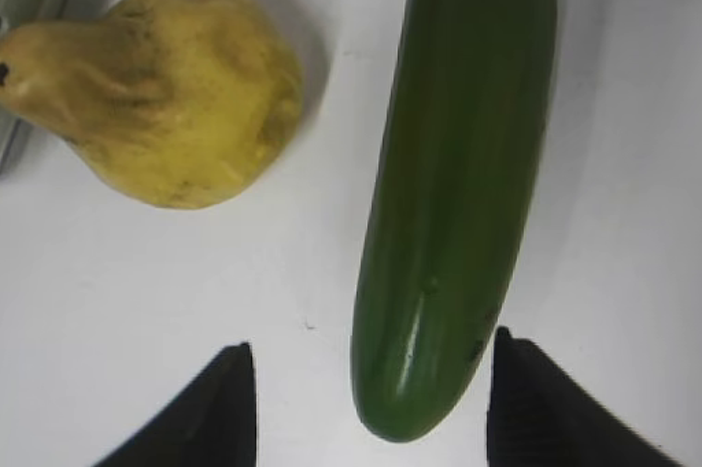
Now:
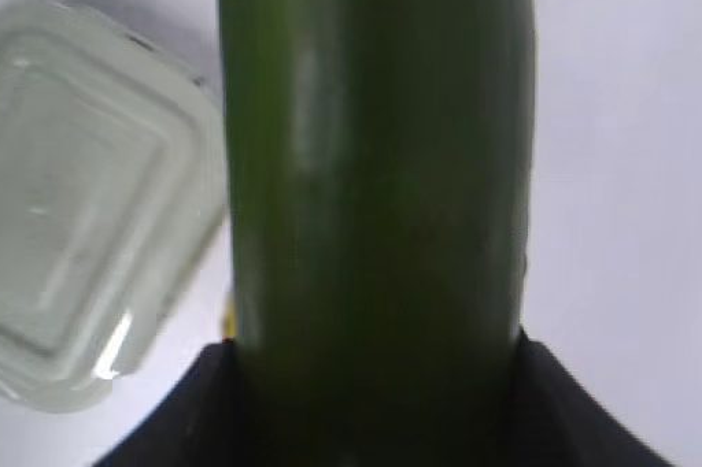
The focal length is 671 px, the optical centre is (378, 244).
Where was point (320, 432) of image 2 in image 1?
moved
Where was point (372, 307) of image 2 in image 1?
moved
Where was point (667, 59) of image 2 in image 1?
out of view
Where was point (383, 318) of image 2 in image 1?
moved
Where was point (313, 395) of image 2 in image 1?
moved
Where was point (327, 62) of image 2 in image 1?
moved
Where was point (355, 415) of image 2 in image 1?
moved
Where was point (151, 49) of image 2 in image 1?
out of view
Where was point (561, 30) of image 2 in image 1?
out of view
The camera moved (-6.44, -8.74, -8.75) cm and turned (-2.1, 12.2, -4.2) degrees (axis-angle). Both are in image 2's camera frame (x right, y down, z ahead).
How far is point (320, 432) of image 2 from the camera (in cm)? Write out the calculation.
Match in image 1: it moved, so can't triangulate
Depth by eye ≈ 9.9 cm
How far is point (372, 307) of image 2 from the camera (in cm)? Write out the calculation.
Match in image 1: it moved, so can't triangulate
Depth by eye ≈ 9.2 cm
